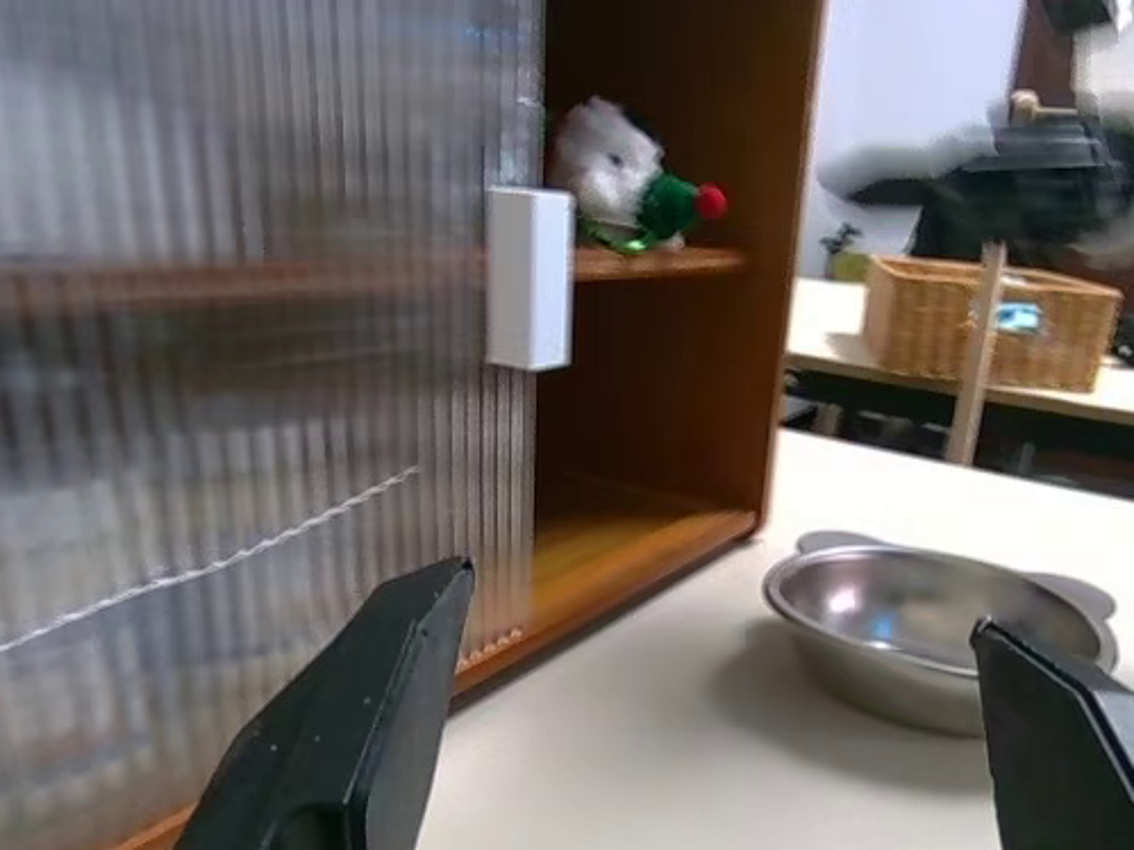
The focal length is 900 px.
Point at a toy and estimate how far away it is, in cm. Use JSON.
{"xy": [635, 205], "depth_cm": 39.4}
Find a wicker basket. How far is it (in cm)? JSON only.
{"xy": [923, 296], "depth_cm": 104.9}
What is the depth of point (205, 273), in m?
0.225
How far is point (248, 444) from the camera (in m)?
0.247
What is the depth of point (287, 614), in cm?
27.2
